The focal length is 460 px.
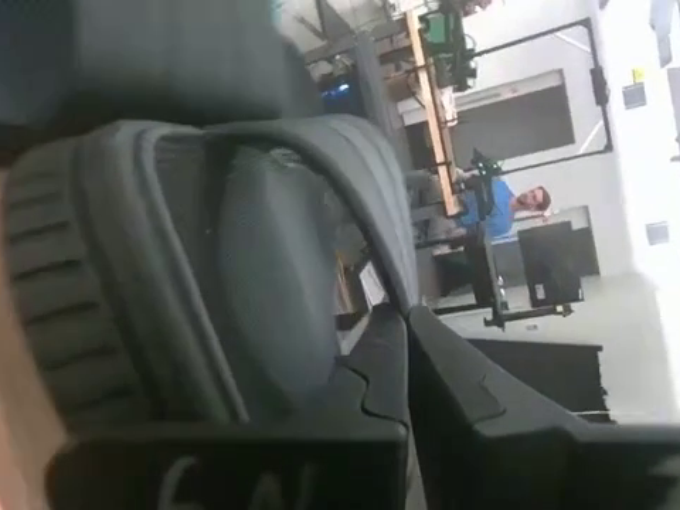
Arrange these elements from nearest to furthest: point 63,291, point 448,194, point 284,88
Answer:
point 63,291
point 284,88
point 448,194

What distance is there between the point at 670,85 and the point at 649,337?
1784 millimetres

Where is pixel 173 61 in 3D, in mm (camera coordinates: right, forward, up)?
(-44, 122, 51)

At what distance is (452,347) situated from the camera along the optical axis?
81 millimetres

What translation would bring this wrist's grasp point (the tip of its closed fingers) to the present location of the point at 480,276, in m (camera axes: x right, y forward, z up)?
(0.905, 2.884, -0.124)

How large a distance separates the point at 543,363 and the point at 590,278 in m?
0.739

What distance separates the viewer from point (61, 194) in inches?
3.32

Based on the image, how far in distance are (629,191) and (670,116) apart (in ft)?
1.860

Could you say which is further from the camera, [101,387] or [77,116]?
[77,116]

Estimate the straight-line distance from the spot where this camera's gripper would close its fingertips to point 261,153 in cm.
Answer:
5.3

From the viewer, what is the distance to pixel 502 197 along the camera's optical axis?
11.091 ft

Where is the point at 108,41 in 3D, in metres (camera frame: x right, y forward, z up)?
(-0.053, 0.108, 0.049)

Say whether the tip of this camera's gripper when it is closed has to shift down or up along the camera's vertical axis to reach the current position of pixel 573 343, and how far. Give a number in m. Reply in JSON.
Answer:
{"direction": "down", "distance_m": 0.667}

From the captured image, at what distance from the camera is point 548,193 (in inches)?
137.30

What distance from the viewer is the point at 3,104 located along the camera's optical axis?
0.343 ft

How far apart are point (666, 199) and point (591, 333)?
3.653 ft

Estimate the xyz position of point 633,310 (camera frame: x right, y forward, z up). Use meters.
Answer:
(2.188, 3.373, -0.416)

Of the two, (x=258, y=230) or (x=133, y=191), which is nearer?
(x=133, y=191)

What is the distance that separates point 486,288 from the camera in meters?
2.983

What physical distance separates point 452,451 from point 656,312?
4.006 metres

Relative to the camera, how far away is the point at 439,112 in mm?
2799

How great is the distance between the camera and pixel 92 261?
0.084 metres

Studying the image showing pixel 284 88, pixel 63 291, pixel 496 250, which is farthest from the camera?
pixel 496 250

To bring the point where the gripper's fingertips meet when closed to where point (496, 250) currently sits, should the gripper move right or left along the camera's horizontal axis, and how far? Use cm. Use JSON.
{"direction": "right", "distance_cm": 106.9}

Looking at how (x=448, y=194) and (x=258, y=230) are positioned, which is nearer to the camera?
(x=258, y=230)

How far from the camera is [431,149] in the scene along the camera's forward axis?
3016mm

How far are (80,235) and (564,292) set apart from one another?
3017 millimetres
